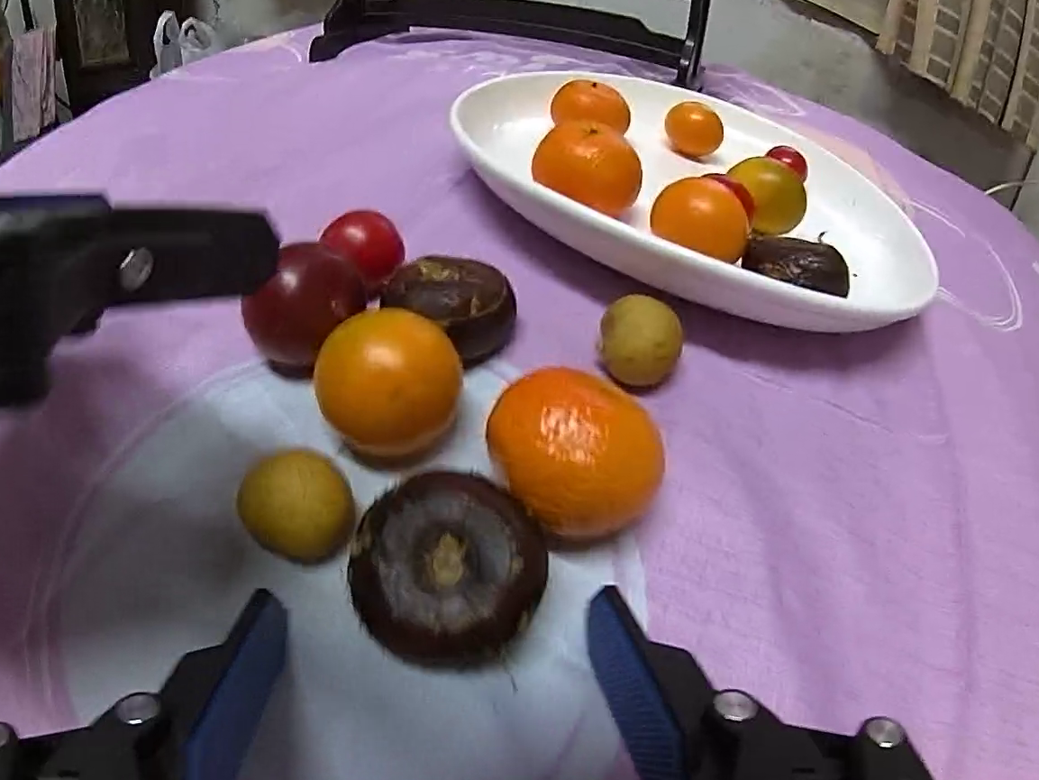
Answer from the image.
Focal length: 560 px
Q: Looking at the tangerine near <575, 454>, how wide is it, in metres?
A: Maybe 0.043 m.
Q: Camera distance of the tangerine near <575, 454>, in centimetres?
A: Approximately 11.5 cm.
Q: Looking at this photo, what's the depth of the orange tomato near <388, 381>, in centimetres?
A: Its depth is about 12.9 cm.
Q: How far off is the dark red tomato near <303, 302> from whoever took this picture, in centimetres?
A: Roughly 15.0 cm.
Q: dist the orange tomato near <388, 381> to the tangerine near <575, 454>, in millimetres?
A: It comes to 46 mm.
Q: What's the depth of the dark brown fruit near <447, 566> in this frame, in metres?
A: Around 0.112 m.
